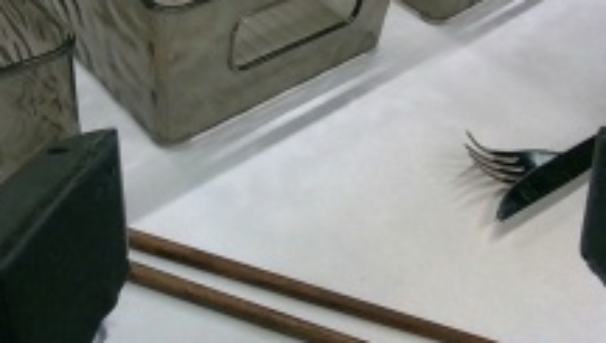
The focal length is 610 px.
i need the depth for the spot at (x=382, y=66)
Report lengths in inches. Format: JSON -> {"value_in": 13.5}
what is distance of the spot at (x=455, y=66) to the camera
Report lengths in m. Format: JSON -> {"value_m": 0.352}
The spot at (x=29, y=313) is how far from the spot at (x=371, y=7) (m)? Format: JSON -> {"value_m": 0.279}
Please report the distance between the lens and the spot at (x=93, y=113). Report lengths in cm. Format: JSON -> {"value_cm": 28.9}
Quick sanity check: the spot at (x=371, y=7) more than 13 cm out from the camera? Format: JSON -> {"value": true}
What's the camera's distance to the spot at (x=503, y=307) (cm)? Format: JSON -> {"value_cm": 24.7}
